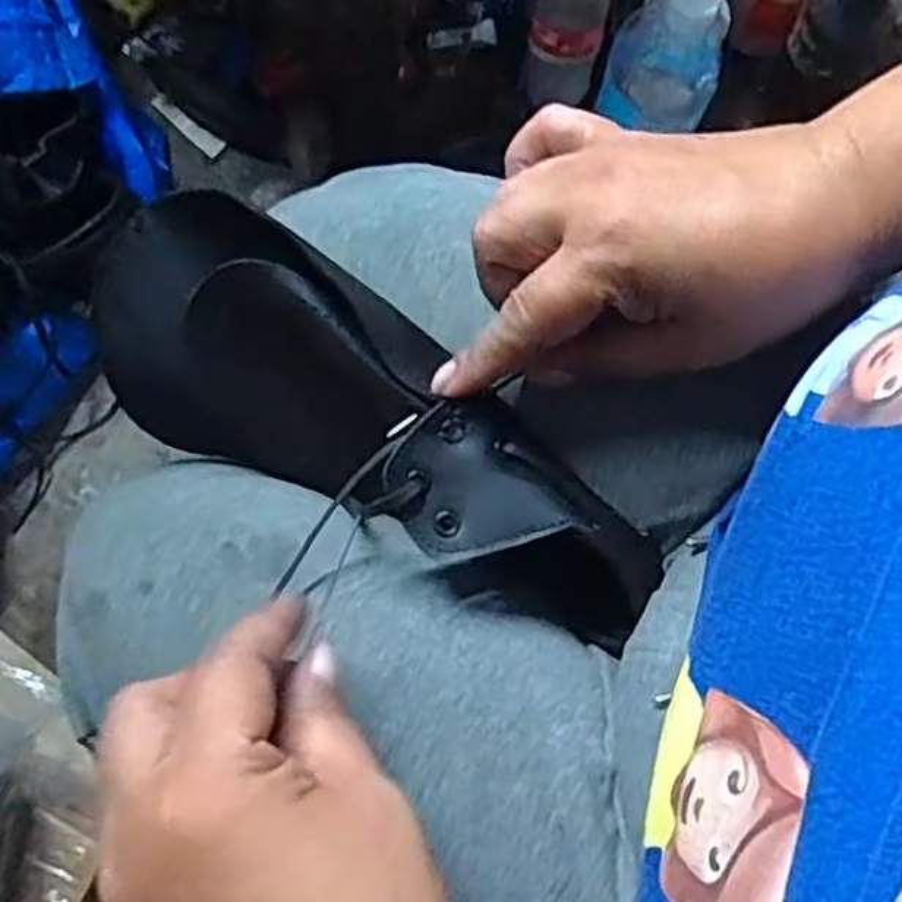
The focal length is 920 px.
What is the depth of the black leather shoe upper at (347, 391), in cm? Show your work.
Endpoints: (100, 269), (662, 577)
Real span ≈ 23.3 cm
Apparent span = √((662 − 100)² + (577 − 269)²) = 641 px
Distance from the camera = focal length × real span ÷ apparent span = 920 × 23.3 ÷ 641 = 33.4 cm
